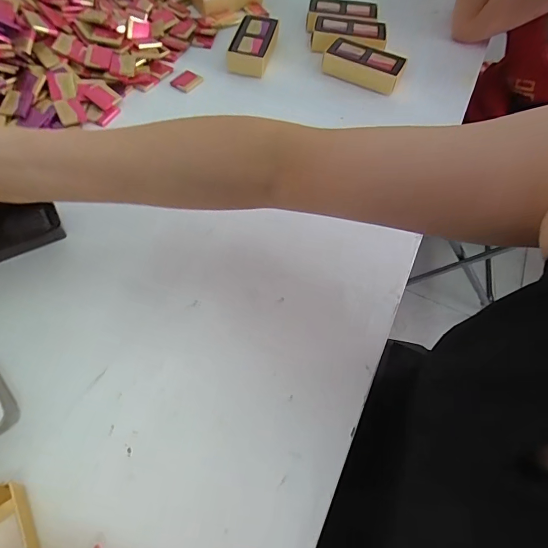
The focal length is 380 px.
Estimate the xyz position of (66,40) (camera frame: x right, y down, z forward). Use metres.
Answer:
(-0.291, -0.329, 0.534)

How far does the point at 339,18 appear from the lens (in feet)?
2.078

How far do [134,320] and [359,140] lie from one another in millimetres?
263

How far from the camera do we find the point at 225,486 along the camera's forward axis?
0.300 meters

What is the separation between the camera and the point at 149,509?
288 millimetres

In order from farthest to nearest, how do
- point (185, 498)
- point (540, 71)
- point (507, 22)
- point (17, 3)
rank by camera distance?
point (540, 71) → point (507, 22) → point (17, 3) → point (185, 498)

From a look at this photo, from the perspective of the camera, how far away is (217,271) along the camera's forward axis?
0.400 meters

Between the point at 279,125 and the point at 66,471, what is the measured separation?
12.90 inches

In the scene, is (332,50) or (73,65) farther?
(332,50)

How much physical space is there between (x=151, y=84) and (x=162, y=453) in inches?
19.25

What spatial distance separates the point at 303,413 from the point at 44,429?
0.218m

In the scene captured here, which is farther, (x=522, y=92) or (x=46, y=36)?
(x=522, y=92)

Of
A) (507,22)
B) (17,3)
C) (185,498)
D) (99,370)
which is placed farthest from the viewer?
(507,22)

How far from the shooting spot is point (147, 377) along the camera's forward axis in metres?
0.342

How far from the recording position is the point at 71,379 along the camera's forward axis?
337 millimetres

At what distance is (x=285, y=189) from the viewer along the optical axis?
0.313 meters

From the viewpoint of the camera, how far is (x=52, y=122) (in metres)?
0.492

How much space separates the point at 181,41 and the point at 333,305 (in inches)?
19.43

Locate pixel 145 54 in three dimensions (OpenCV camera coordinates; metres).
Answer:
(-0.189, -0.323, 0.560)

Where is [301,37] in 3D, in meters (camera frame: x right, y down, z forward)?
(0.046, -0.386, 0.621)

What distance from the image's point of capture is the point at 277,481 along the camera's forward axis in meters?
0.306

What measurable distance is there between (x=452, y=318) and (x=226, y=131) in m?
1.038

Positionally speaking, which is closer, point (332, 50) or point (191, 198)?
point (191, 198)
